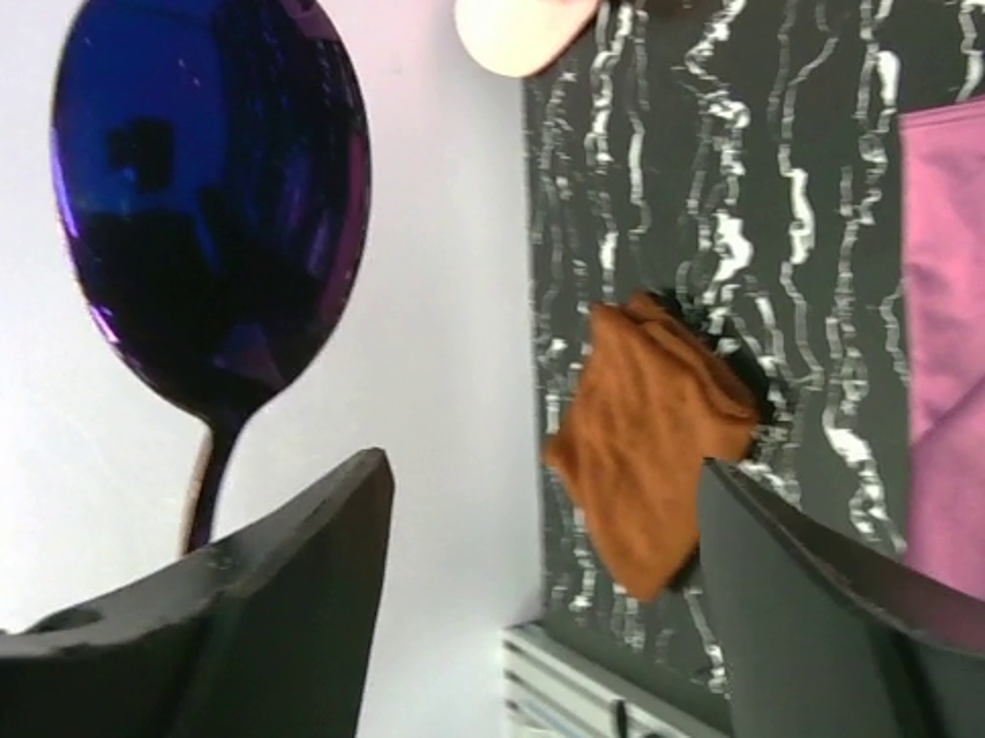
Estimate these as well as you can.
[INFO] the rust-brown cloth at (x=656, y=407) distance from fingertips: 14.9 in
